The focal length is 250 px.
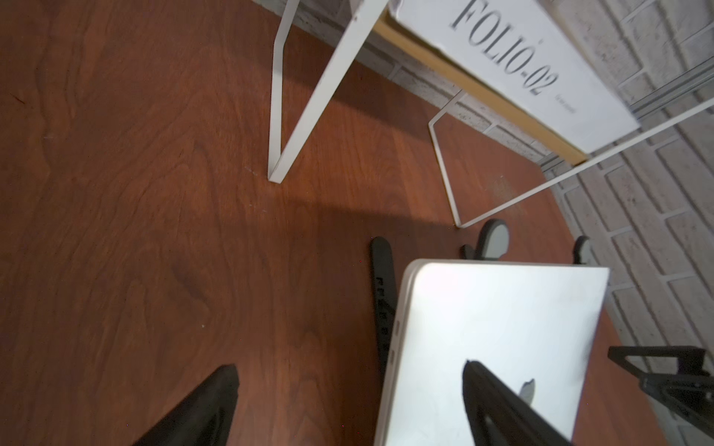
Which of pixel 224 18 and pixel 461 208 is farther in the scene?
pixel 461 208

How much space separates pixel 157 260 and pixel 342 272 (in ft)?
0.487

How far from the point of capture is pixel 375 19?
0.129 metres

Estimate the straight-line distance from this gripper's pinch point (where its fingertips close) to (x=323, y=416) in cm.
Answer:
13.0

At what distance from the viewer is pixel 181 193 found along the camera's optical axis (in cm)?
20.2

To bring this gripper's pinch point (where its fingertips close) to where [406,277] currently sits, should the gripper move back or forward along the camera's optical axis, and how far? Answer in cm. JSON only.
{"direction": "forward", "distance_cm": 3.1}

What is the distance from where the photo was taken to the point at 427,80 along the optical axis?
1.614ft

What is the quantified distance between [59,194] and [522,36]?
0.303 m

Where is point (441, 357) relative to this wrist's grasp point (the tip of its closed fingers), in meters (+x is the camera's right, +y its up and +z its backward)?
(0.050, -0.017, -0.044)

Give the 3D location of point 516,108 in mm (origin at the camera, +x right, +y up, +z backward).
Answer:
(127, 86, -193)

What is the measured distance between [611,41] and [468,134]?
0.924ft

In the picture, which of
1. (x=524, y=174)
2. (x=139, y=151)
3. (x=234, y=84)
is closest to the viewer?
(x=139, y=151)

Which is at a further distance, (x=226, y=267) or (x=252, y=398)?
(x=226, y=267)

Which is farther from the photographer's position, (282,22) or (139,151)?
(282,22)

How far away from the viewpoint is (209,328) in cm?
17.6

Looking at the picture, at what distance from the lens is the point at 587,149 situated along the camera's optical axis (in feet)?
0.822

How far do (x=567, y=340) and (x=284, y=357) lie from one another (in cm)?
25.3

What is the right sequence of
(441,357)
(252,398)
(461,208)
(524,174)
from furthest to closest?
(524,174) > (461,208) > (252,398) > (441,357)

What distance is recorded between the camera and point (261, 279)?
0.680 feet

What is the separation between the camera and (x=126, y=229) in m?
0.174

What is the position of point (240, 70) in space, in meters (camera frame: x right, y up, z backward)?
(-0.127, 0.167, -0.283)

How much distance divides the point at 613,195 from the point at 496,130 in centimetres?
33.3

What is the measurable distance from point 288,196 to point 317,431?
0.188 meters

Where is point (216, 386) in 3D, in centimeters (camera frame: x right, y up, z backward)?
(-4.2, -4.5, -7.7)

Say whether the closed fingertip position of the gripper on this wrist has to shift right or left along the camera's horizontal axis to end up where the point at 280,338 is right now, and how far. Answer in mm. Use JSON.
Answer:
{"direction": "left", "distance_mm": 57}

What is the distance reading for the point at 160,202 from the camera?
0.191 meters

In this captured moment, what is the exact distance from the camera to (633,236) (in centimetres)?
58.6
